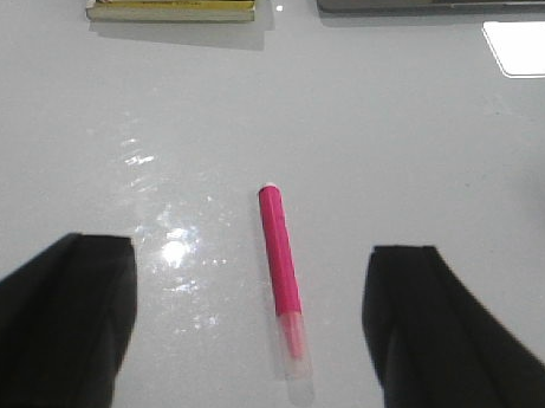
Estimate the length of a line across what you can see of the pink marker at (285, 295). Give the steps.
Physical span ≈ 12.7 cm
Opposite edges: (267, 185), (299, 377)
Span in the image = √((299 - 267)² + (377 - 185)²) = 195 px
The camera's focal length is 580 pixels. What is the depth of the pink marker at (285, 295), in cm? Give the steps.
Depth = focal length × physical span / span in the image = 580 × 12.7 / 195 = 37.8 cm
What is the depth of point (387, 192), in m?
0.421
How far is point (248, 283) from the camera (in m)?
0.372
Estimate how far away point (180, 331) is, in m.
0.350
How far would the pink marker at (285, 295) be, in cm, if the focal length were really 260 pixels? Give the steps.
Depth = focal length × physical span / span in the image = 260 × 12.7 / 195 = 16.9 cm
